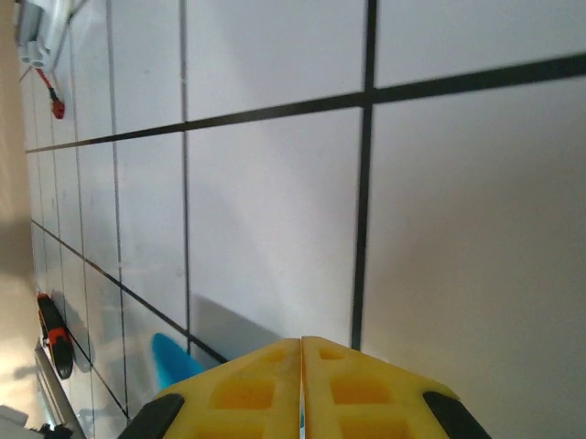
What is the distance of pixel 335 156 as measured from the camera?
101 millimetres

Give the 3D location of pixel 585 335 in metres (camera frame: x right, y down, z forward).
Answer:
(0.051, 0.020, 0.063)

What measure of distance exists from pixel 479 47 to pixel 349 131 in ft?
0.12

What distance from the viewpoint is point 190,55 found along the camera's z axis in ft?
0.50

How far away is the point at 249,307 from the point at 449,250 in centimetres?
8.1

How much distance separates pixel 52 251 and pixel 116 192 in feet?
0.86

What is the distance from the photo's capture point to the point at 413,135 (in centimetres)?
8.3

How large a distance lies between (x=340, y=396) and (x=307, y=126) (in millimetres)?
73

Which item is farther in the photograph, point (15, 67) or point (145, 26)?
point (15, 67)

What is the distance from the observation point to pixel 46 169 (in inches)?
16.53

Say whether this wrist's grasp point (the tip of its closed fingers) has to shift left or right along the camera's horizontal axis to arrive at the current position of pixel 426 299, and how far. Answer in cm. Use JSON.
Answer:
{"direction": "right", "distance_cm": 2.9}

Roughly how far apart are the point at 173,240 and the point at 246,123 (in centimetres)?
8.1

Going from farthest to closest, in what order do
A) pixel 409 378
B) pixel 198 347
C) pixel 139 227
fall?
pixel 139 227, pixel 198 347, pixel 409 378

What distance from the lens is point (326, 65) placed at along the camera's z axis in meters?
0.10

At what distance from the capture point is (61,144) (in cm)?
35.0

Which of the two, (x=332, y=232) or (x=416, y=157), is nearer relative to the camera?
(x=416, y=157)

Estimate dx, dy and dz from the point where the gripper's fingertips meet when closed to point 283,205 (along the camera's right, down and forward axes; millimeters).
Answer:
(-5, -40, 25)

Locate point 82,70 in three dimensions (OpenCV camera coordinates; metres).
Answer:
(-0.162, -0.118, 0.276)

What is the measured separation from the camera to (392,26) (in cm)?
8.5

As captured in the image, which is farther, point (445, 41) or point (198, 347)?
point (198, 347)

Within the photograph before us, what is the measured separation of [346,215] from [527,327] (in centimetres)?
4.9

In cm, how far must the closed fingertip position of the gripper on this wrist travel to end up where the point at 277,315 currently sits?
3.3

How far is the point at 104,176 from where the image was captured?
25.5 centimetres

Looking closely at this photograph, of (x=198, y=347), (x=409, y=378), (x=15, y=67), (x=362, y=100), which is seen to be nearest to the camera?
(x=409, y=378)

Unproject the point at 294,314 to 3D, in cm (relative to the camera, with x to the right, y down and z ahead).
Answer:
(0.1, 3.0, 11.9)

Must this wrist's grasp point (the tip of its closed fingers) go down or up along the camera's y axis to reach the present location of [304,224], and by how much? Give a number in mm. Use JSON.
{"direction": "up", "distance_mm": 34}

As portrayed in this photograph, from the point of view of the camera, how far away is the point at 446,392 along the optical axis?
63mm
